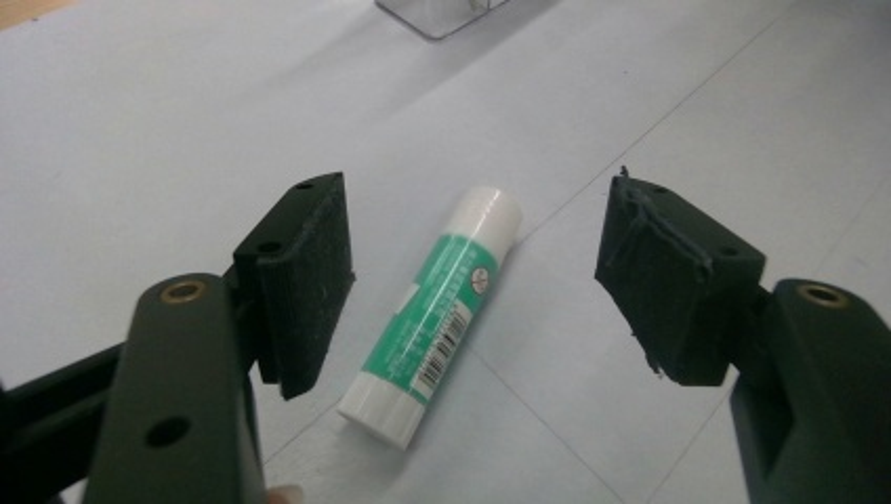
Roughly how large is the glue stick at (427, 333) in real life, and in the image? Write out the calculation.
True span ≈ 9.5 cm
Opposite edges: (370, 429), (508, 198)
Apparent span = √((508 - 370)² + (429 - 198)²) = 269 px
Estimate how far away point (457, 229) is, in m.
0.166
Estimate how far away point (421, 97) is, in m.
0.234
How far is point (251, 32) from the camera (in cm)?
26.1
